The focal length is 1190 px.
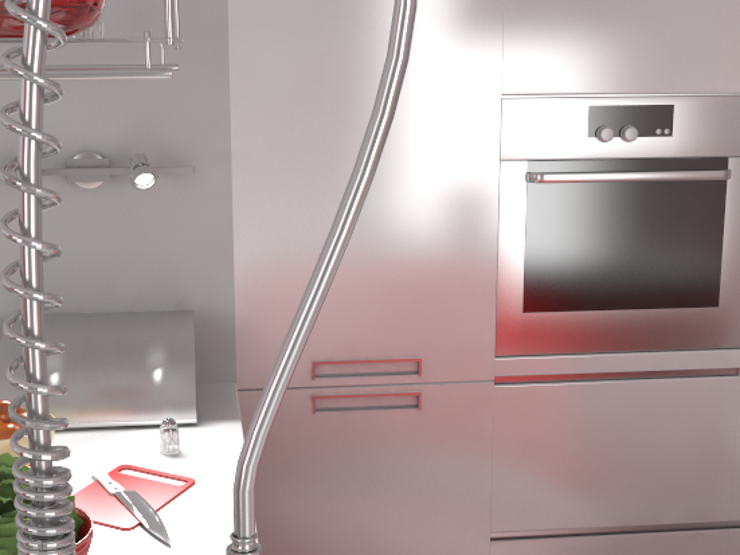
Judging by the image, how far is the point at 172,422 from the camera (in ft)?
7.23

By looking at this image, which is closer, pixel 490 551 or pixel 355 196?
pixel 355 196

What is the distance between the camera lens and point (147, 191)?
259 centimetres

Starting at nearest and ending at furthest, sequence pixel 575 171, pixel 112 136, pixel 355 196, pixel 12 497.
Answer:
pixel 355 196, pixel 12 497, pixel 112 136, pixel 575 171

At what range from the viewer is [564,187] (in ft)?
8.94

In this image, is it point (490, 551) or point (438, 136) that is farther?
point (490, 551)

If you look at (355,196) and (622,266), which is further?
(622,266)

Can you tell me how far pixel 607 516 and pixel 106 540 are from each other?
4.83ft

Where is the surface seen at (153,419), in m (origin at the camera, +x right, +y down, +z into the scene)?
(-0.43, 0.29, 2.36)

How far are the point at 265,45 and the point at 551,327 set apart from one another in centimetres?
92

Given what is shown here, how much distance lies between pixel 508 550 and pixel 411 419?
41 centimetres

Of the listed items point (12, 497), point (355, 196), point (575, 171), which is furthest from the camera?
point (575, 171)

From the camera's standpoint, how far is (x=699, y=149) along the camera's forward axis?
2.76 meters

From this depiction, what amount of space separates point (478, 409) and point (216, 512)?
3.30 feet

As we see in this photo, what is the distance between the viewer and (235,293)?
8.72ft

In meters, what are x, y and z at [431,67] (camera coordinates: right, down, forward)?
(0.13, -0.46, 2.63)

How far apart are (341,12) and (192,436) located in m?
0.96

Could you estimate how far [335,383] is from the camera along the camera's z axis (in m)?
2.73

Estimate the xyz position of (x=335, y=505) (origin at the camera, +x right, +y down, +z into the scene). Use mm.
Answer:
(-82, 537, 2783)

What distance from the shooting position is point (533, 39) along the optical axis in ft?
8.70

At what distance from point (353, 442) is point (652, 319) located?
2.48 feet

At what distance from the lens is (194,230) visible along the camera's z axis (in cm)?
262

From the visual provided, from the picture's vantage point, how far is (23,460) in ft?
2.27
